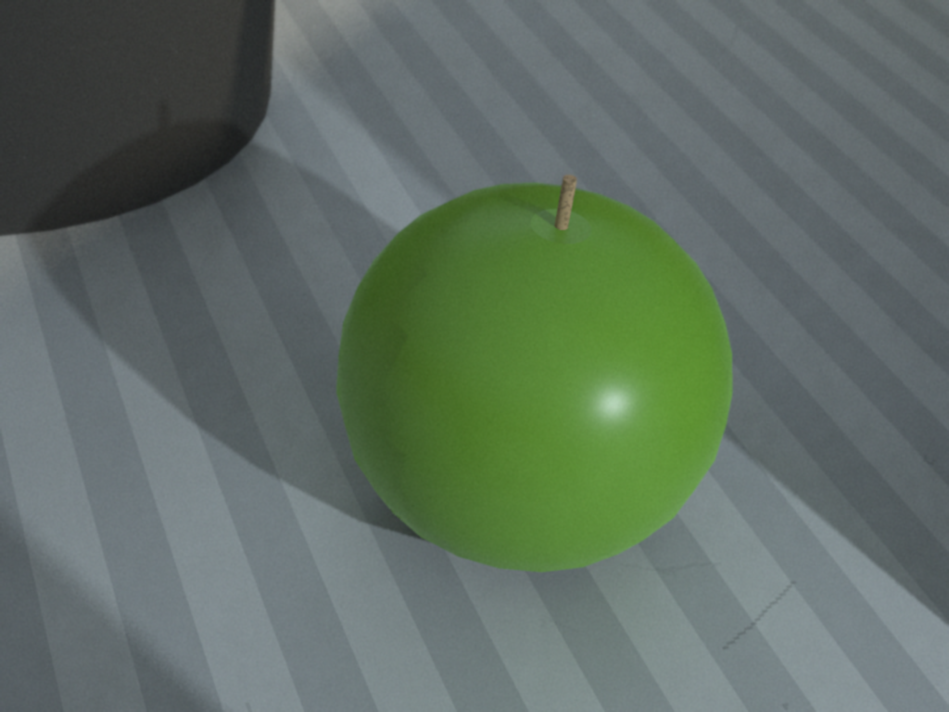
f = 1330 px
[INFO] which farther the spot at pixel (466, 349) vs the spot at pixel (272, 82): The spot at pixel (272, 82).
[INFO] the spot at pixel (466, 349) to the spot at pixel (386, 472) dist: 31 millimetres.
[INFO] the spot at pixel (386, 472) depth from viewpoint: 243 millimetres.
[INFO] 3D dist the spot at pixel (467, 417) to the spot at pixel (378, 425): 20 millimetres.
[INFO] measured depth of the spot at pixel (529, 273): 232 millimetres.
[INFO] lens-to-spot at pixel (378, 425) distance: 239 millimetres.
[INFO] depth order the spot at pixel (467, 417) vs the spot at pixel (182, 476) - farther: The spot at pixel (182, 476).
